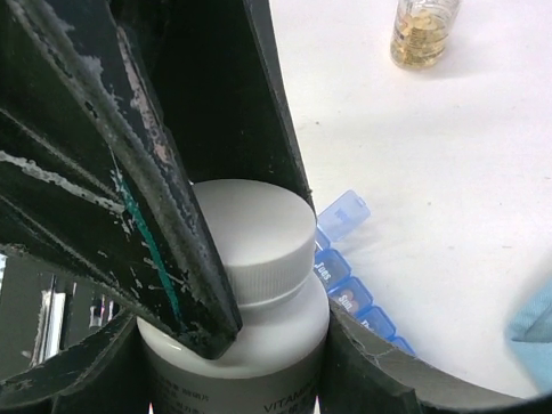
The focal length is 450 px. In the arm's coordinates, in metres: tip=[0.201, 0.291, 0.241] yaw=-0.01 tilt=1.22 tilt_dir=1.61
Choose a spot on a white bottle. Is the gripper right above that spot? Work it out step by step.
White bottle: at (233, 413)
Where the gripper would land: (236, 302)
Offset right in the picture ≈ 0.005 m
Offset up in the picture ≈ -0.034 m
Picture right, in the arm's axes = (cos(yaw), sin(yaw)) = (cos(-0.01), sin(-0.01)) = (1.000, -0.010)
Picture up, in the arm's axes = (-sin(yaw), cos(yaw)) = (0.010, 1.000)
Move = offset right × picture right + offset up × picture up = 0.005 × (1.000, -0.010) + (-0.034) × (0.010, 1.000) = (0.005, -0.034) m
Goal = tip + move = (0.201, 0.291) + (0.005, -0.034) = (0.206, 0.257) m
Length of the move = √(0.005² + (-0.034)²) = 0.034 m
Lined up (within 0.02 m)? 0.034 ≥ 0.02, so no
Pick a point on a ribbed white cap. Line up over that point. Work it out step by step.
Ribbed white cap: at (260, 222)
Where the gripper would land: (236, 302)
Offset right in the picture ≈ 0.014 m
Offset up in the picture ≈ 0.006 m
Picture right, in the arm's axes = (cos(yaw), sin(yaw)) = (cos(-0.01), sin(-0.01)) = (1.000, -0.010)
Picture up, in the arm's axes = (-sin(yaw), cos(yaw)) = (0.010, 1.000)
Move = offset right × picture right + offset up × picture up = 0.014 × (1.000, -0.010) + 0.006 × (0.010, 1.000) = (0.014, 0.006) m
Goal = tip + move = (0.201, 0.291) + (0.014, 0.006) = (0.215, 0.297) m
Length of the move = √(0.014² + 0.006²) = 0.015 m
Lined up before moving (within 0.02 m)? 0.015 < 0.02, so yes
